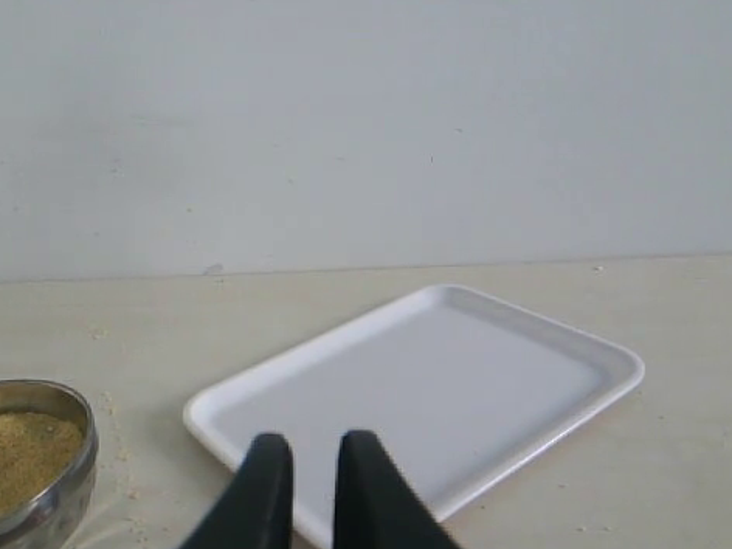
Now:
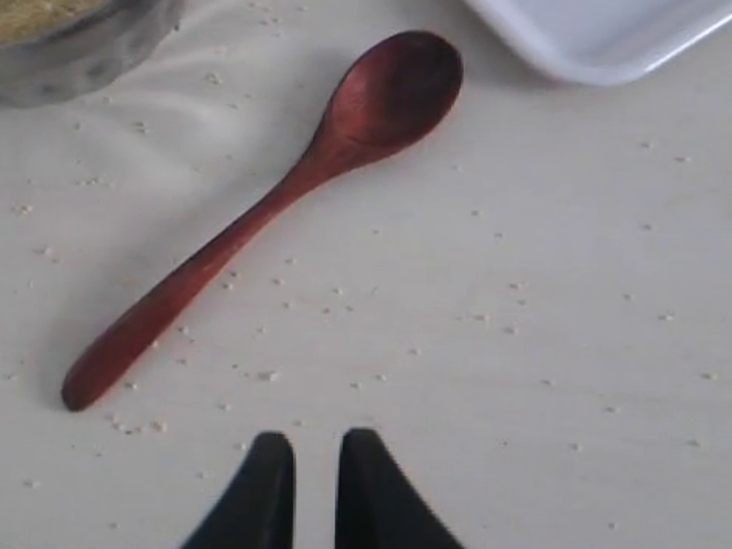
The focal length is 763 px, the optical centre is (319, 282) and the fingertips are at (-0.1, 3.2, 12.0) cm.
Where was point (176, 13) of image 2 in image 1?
[67, 530]
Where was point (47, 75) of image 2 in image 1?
out of view
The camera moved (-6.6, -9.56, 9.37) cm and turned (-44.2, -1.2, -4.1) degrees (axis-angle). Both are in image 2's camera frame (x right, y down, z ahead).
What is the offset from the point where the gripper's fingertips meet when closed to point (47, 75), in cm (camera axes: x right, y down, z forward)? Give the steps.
Match in image 1: out of view, so can't triangulate
Depth by eye ≈ 24.4 cm
Right of the camera = (x − centre x) × depth / focal length = (47 − 319) × 24.4 / 763 = -8.7 cm
Down from the camera = (y − centre y) × depth / focal length = (75 − 282) × 24.4 / 763 = -6.6 cm
Offset = (right, down, depth) − fingertips = (-8.7, -6.6, 24.4) − (-0.1, 3.2, 12.0) = (-8.6, -9.8, 12.4) cm
Between the fingers? no
